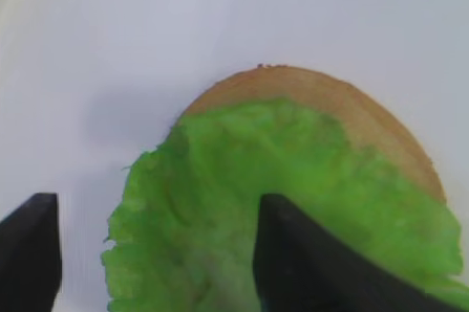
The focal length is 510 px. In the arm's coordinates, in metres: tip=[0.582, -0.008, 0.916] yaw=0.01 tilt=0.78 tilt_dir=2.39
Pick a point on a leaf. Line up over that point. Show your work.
Leaf: at (221, 216)
Going straight down, the gripper lands at: (250, 222)
Offset right in the picture ≈ -0.010 m
Offset up in the picture ≈ 0.001 m
Picture right, in the arm's axes = (cos(yaw), sin(yaw)) = (cos(0.01), sin(0.01)) = (1.000, 0.010)
Picture up, in the arm's axes = (-sin(yaw), cos(yaw)) = (-0.010, 1.000)
Move = offset right × picture right + offset up × picture up = -0.010 × (1.000, 0.010) + 0.001 × (-0.010, 1.000) = (-0.010, 0.001) m
New position = tip + move = (0.582, -0.008) + (-0.010, 0.001) = (0.572, -0.007) m
Distance to move = √((-0.010)² + 0.001²) = 0.010 m
Already lined up (within 0.02 m)? 0.010 < 0.02, so yes
